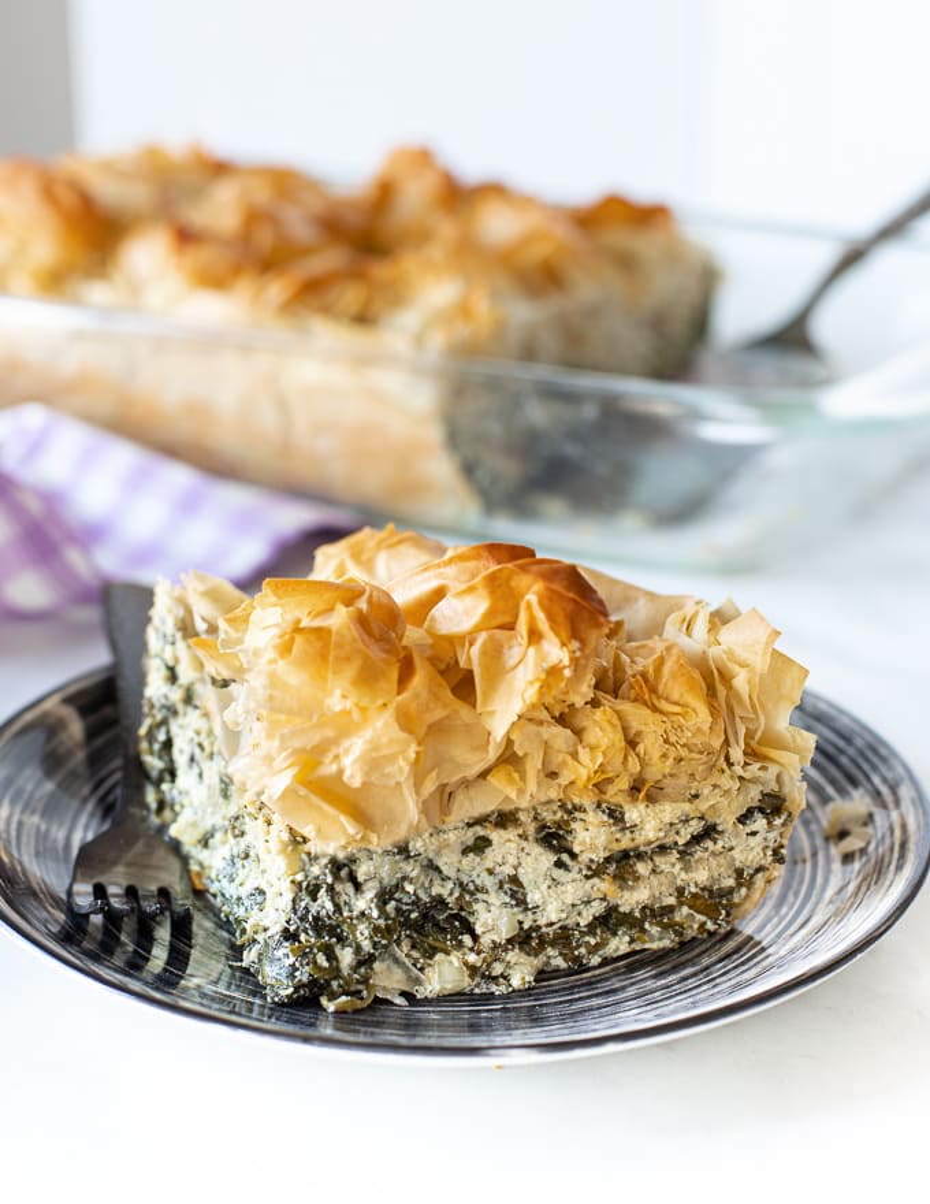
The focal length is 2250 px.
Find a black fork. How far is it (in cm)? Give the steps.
Location: (133, 836)
Edges: (125, 584), (136, 967)
Size in the image = sqrt((136 - 125)**2 + (967 - 584)**2) = 383 px
Physical size ~ 6.8 cm
Distance = focal length * physical size / size in the image = 2250 * 6.8 / 383 = 39.9 cm
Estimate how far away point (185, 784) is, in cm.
41.6
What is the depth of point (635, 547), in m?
0.600
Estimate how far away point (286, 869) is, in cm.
36.2
